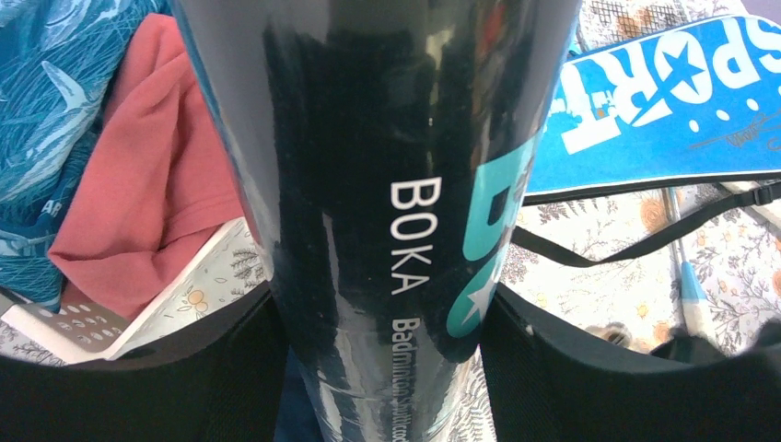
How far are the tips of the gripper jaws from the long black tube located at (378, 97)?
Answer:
Close to 10.5 centimeters.
